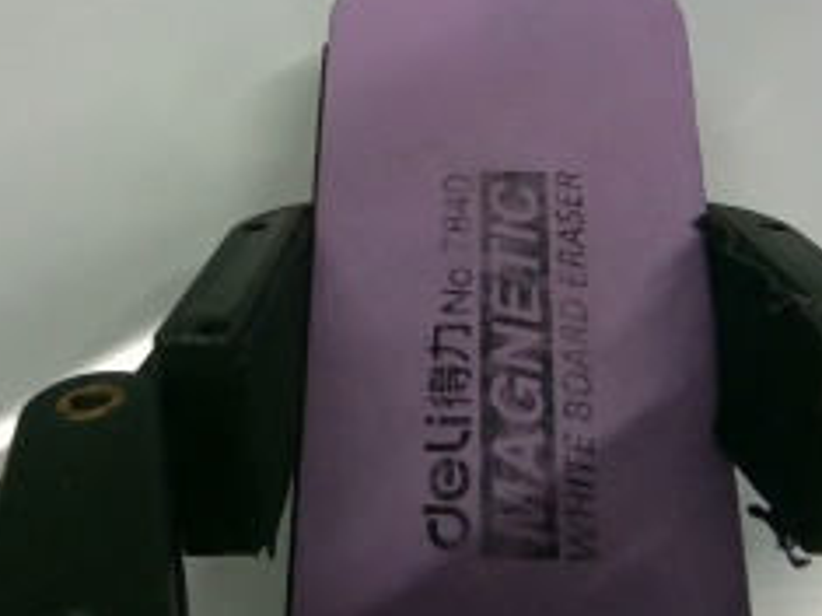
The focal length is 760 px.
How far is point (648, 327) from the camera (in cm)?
8.5
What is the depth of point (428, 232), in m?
0.089
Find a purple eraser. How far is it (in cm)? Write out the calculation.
Location: (519, 498)
Endpoints: (313, 315), (708, 315)
Apparent span = 708 − 313 = 395 px
Real span ≈ 4.5 cm
Distance from the camera = focal length × real span ÷ apparent span = 760 × 4.5 ÷ 395 = 8.7 cm
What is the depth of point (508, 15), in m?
0.098
